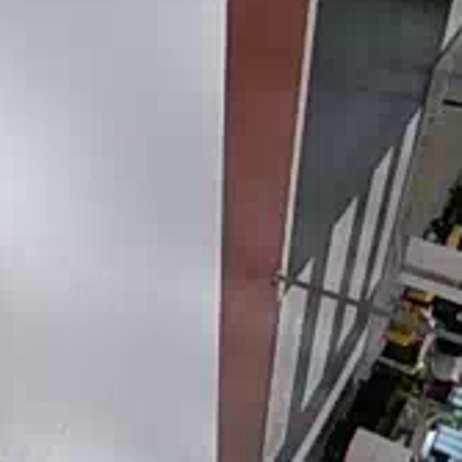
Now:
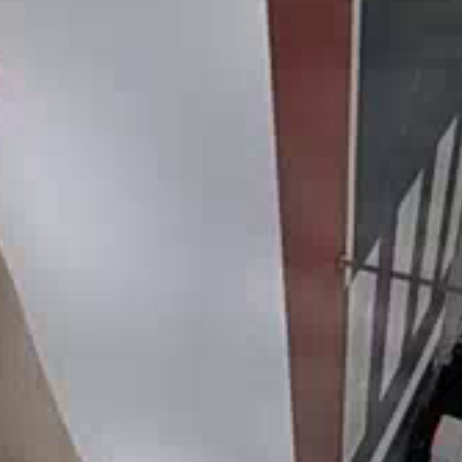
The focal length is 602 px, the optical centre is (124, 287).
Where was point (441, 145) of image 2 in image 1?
[377, 172]
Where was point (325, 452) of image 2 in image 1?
[245, 459]
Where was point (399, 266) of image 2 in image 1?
[329, 285]
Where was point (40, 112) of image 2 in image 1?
[9, 140]
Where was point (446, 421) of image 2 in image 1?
[360, 434]
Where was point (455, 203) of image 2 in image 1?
[385, 228]
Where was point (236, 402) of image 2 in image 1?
[165, 410]
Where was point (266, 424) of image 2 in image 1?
[191, 431]
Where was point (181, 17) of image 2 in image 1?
[143, 60]
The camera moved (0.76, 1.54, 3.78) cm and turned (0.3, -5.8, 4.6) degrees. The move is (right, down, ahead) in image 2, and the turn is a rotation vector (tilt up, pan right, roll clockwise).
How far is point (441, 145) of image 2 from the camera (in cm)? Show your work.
Match in image 1: (377, 172)
Lens distortion: small
With the camera's turn undone = (377, 172) rotated by (-0.3, 5.8, -4.6) degrees = (441, 146)
Shift in y = 146 − 145 = 1 px, too small to triangulate
Depth ≈ 495.2 cm
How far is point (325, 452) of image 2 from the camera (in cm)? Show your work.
Match in image 1: (245, 459)
Lens distortion: small
With the camera's turn undone = (245, 459) rotated by (-0.3, 5.8, -4.6) degrees = (324, 454)
Shift in y = 454 − 452 = 2 px, too small to triangulate
Depth ≈ 456.1 cm
